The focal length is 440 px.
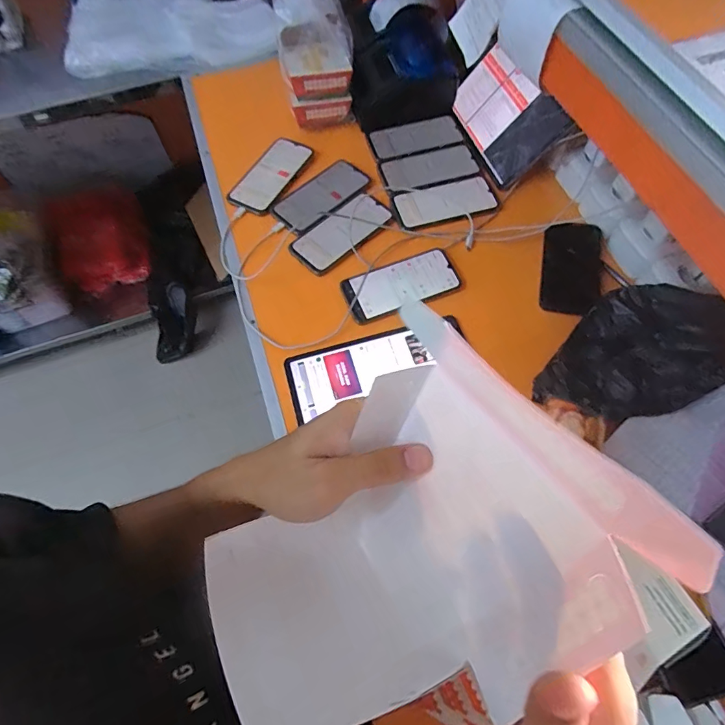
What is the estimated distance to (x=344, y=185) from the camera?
2.462ft

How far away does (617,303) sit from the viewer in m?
0.58

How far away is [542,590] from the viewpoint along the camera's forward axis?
0.649ft

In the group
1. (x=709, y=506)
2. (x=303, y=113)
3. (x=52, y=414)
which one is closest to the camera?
(x=709, y=506)

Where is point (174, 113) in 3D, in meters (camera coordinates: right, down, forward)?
(-0.670, -0.887, 1.578)

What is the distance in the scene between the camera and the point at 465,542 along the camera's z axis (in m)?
0.24

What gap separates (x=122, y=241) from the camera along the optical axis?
156.4cm

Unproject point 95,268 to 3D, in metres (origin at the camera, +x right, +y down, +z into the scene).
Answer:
(-0.959, -0.336, 1.590)

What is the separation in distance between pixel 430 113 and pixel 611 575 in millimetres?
834

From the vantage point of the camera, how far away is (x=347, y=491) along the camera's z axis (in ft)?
0.81

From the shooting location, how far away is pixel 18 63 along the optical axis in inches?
37.77

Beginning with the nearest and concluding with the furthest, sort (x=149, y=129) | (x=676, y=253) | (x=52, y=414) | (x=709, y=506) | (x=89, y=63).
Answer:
(x=709, y=506) < (x=676, y=253) < (x=89, y=63) < (x=52, y=414) < (x=149, y=129)

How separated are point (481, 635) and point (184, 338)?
1.52 m

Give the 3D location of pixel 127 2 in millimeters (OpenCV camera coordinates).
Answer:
(-535, -819, 1010)

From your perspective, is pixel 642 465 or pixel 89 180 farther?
pixel 89 180

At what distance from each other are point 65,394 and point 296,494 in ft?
5.30

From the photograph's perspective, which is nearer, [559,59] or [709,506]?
[559,59]

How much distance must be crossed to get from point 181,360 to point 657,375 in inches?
57.09

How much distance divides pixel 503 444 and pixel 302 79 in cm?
75.7

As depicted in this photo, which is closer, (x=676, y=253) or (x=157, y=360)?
(x=676, y=253)

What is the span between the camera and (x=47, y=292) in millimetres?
1437

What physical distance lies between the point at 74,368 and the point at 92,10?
41.10 inches

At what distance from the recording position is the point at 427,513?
25.8cm
